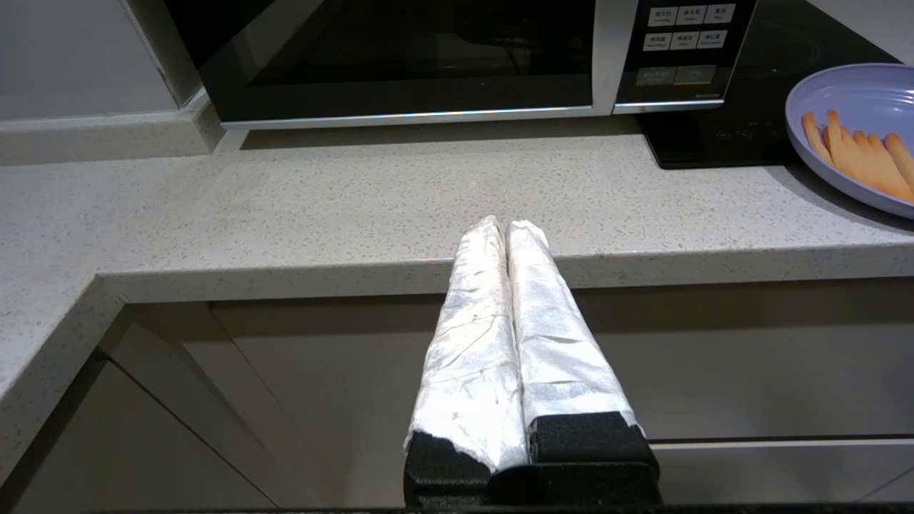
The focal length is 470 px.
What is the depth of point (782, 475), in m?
0.719
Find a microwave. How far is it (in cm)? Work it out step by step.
Pixel: (309, 63)
Endpoints: (195, 64), (735, 64)
Apparent size = 735 - 195 = 540 px
True size ~ 48.3 cm
Depth = focal length * true size / apparent size = 470 * 48.3 / 540 = 42.0 cm
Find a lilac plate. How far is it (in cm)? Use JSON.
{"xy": [865, 90], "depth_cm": 43.4}
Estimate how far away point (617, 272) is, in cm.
36.3
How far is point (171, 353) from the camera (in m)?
0.489
